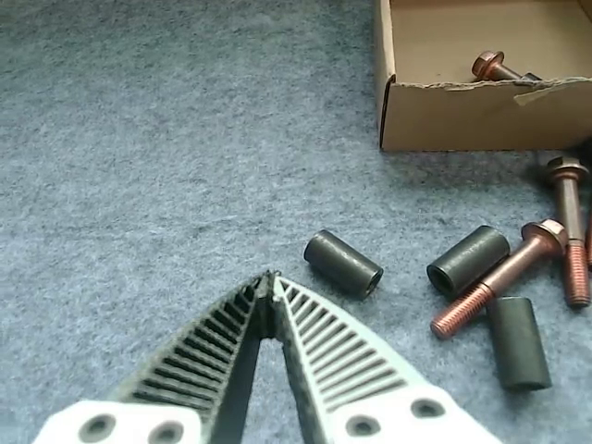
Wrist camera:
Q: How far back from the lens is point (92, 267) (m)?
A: 0.217m
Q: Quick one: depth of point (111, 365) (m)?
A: 0.188m
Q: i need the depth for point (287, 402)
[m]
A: 0.173m
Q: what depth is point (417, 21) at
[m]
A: 0.297m
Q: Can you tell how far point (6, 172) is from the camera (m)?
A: 0.261m
